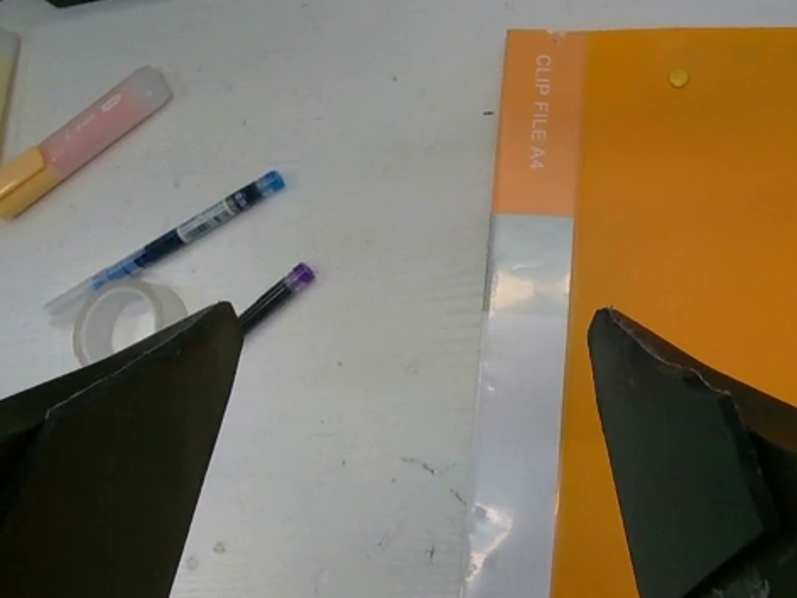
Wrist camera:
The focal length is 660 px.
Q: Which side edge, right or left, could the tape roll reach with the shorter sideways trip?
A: Left.
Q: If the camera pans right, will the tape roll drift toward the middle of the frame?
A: No.
